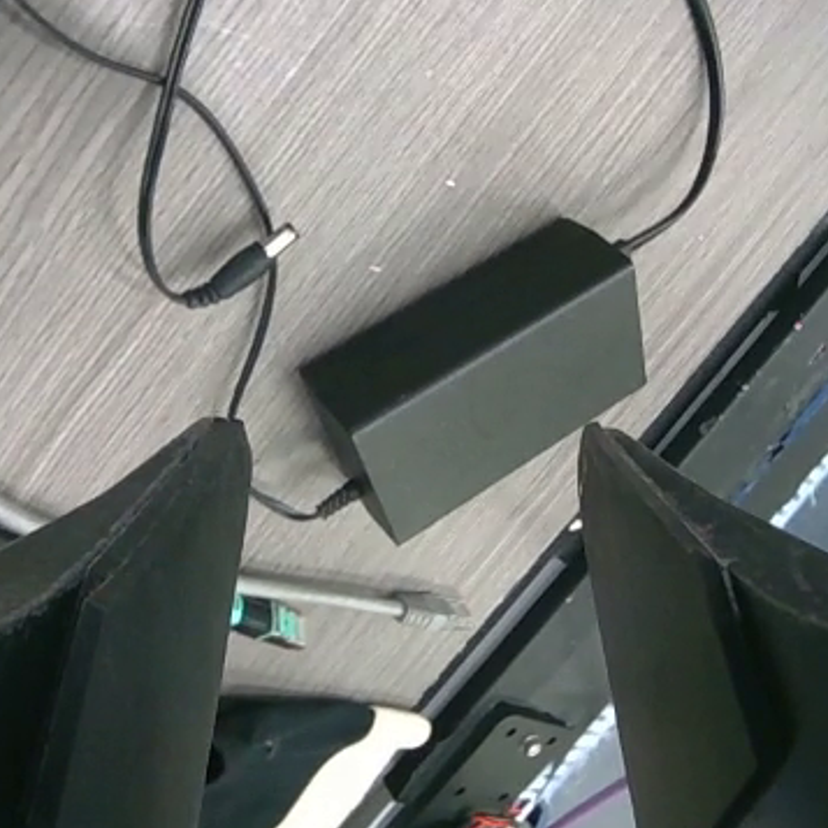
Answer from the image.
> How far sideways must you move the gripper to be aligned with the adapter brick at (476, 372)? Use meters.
right: 0.018
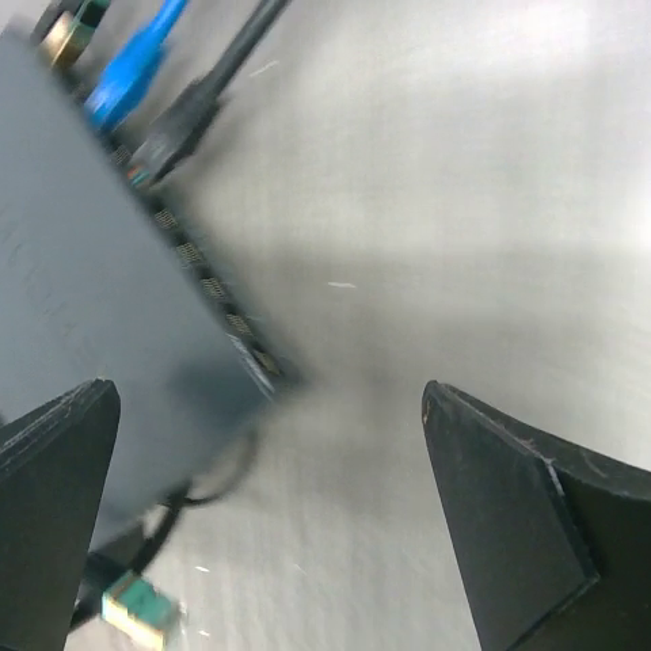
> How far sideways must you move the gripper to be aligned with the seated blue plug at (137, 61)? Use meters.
left: 0.043
